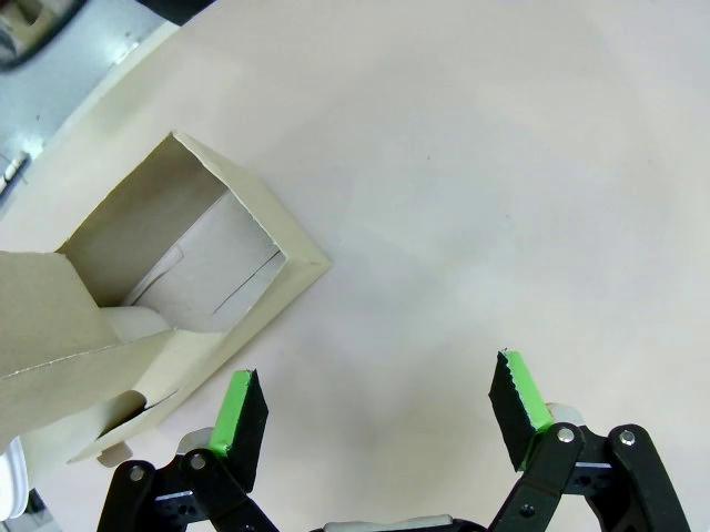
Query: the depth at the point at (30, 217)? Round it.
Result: In this image, the depth of the point at (30, 217) is roughly 0.29 m.
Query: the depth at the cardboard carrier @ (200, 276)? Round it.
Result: In this image, the depth of the cardboard carrier @ (200, 276) is roughly 0.25 m.
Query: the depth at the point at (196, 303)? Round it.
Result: In this image, the depth of the point at (196, 303) is roughly 0.25 m.
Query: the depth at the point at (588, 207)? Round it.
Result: In this image, the depth of the point at (588, 207) is roughly 0.22 m.
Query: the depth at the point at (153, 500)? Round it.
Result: In this image, the depth of the point at (153, 500) is roughly 0.08 m.
